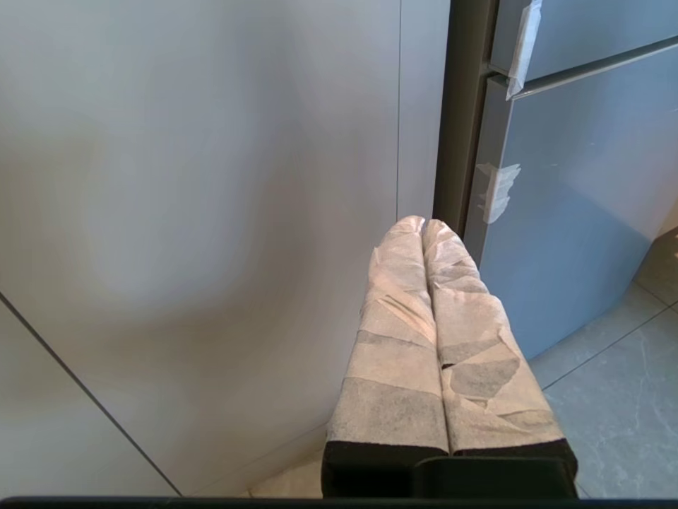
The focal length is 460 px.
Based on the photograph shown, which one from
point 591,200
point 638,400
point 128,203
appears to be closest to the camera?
point 128,203

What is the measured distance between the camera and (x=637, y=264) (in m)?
1.08

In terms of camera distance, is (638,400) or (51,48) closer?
(51,48)

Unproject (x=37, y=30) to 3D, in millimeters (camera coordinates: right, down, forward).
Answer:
(-215, -161, 356)

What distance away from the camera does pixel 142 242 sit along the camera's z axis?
1.655 feet

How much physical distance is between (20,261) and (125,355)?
0.18 metres

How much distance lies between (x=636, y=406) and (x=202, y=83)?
3.735ft

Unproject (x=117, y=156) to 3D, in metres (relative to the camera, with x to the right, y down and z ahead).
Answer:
(-0.199, -0.088, 0.438)

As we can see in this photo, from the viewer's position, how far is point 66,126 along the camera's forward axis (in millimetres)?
404

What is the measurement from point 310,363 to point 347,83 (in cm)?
47.3

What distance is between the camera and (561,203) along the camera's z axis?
28.35 inches

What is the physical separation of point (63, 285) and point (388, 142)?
39.0cm

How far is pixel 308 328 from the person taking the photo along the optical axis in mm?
735

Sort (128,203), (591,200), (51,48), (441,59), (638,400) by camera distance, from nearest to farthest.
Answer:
(51,48) → (128,203) → (441,59) → (591,200) → (638,400)

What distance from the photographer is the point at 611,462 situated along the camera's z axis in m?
0.96

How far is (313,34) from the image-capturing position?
0.45 meters

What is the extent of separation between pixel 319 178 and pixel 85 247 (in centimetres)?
25.4

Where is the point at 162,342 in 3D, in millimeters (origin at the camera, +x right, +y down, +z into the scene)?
(-221, 110, 605)

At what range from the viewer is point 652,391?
105.7 centimetres

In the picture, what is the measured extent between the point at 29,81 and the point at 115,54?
6.4cm

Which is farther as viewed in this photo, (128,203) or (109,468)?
(109,468)

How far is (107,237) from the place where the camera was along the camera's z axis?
482mm

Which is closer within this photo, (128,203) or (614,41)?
(128,203)
